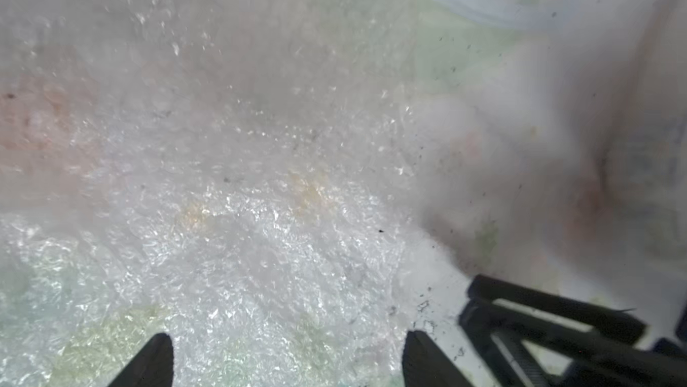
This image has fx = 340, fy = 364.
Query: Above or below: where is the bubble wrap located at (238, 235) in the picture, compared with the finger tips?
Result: above
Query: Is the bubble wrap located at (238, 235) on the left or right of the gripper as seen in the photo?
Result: left
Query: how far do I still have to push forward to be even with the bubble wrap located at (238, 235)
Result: around 3.0 inches
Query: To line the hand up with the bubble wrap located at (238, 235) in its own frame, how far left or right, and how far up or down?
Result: left 1.1 inches, down 0.8 inches
